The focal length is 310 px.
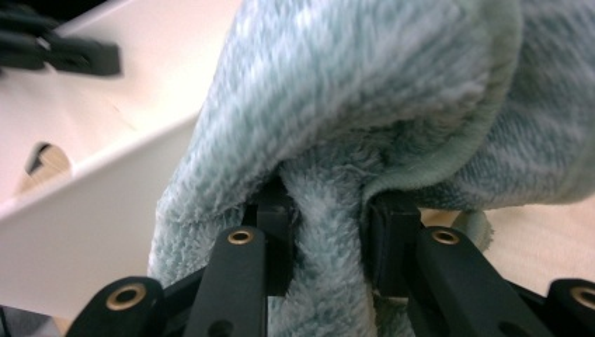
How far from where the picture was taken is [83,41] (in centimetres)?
19.8

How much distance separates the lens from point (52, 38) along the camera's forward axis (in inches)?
7.60

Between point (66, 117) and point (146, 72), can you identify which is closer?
point (66, 117)

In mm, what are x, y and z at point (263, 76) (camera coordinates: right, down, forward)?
(-7, -19, 64)

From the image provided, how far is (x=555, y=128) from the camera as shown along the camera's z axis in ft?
0.224

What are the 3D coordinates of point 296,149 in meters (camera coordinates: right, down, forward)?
(0.000, -0.004, 0.071)

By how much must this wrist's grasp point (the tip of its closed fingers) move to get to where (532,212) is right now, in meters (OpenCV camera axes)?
(0.130, 0.020, 0.066)

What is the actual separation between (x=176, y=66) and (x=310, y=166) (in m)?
0.226

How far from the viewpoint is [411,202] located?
76 mm

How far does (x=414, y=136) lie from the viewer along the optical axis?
0.075m

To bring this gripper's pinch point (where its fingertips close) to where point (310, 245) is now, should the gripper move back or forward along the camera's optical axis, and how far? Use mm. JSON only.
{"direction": "back", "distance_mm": 35}

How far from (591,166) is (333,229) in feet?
0.203

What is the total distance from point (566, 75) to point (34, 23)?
280 mm

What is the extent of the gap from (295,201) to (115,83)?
232mm

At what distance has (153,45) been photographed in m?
0.240

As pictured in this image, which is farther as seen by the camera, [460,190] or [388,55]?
[460,190]

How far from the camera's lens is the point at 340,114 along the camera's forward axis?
6.3cm

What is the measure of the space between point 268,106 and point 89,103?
0.751ft

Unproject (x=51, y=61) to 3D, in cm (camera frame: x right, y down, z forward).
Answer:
(-15.8, -6.9, 19.5)

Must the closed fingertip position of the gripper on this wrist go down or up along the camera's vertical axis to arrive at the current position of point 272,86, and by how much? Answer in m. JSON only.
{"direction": "up", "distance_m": 0.023}

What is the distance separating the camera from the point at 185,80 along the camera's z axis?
26.8 cm

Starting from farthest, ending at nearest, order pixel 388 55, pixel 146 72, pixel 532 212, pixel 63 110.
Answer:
pixel 146 72 > pixel 63 110 > pixel 532 212 > pixel 388 55

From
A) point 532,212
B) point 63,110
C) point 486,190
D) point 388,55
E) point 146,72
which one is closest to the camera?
point 388,55

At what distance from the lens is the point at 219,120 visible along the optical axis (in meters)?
0.072

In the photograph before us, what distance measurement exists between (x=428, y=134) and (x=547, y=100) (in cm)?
2.5

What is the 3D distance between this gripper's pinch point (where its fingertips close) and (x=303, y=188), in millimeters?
34

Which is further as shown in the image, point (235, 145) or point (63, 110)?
point (63, 110)
